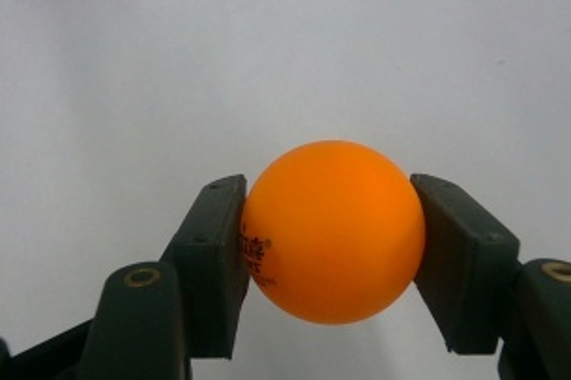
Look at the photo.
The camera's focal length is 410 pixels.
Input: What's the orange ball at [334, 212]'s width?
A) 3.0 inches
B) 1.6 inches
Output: B
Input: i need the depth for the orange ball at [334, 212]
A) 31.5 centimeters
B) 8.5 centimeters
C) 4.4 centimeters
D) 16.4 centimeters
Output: B
